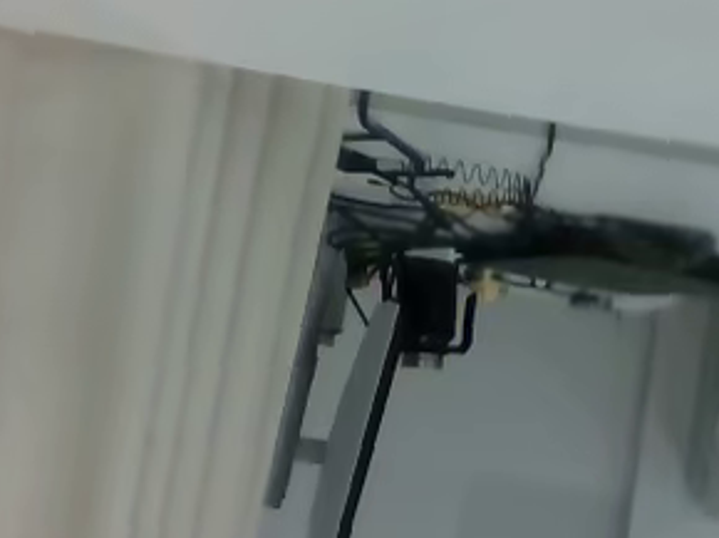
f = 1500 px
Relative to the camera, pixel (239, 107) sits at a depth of 0.89 m.
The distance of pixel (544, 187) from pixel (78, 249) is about 0.56 m.
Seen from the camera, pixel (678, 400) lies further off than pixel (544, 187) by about 0.88 m.
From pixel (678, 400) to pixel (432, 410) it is 0.36 m.
